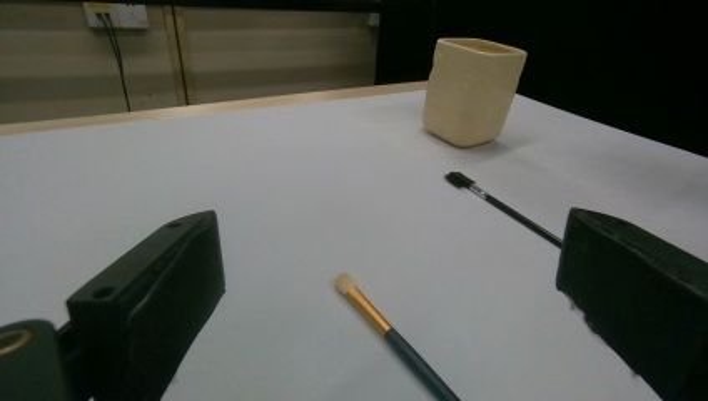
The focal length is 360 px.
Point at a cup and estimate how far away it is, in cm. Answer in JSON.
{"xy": [478, 64], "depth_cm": 38.1}
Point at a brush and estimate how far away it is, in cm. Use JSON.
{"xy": [414, 361], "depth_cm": 18.8}
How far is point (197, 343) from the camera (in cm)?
18.8
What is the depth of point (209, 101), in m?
1.535
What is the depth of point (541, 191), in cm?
36.7
